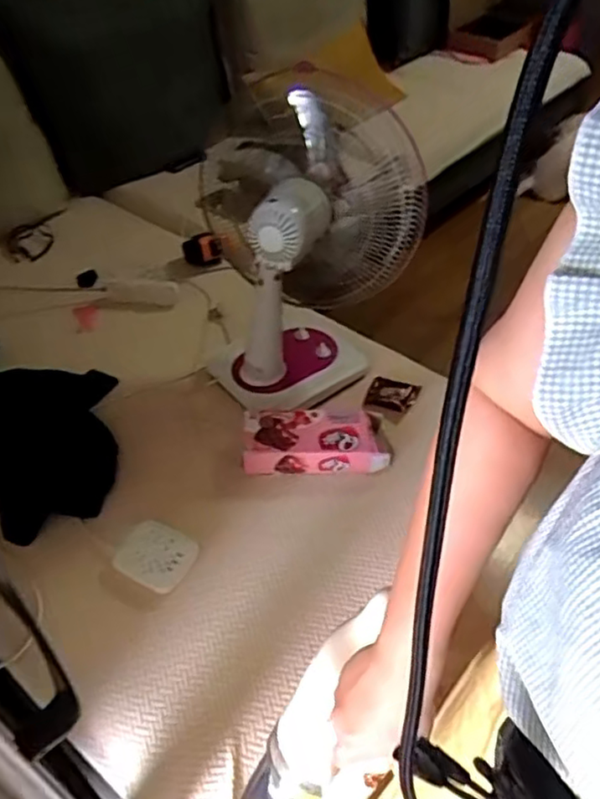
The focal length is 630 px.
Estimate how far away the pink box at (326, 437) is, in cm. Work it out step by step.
Edges: (244, 445), (390, 446)
Actual size ≈ 27.1 cm
Size in the image = √((390 - 244)² + (446 - 445)²) = 146 px
Depth = focal length × actual size / size in the image = 630 × 27.1 / 146 = 116.9 cm
